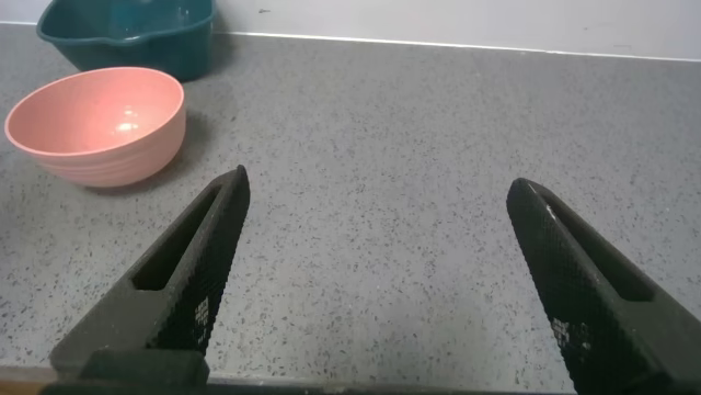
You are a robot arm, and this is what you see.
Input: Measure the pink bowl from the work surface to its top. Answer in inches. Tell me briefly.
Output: The pink bowl stands 2.8 in high.
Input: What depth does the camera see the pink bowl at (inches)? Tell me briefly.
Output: In camera coordinates, the pink bowl has a depth of 15.0 in.
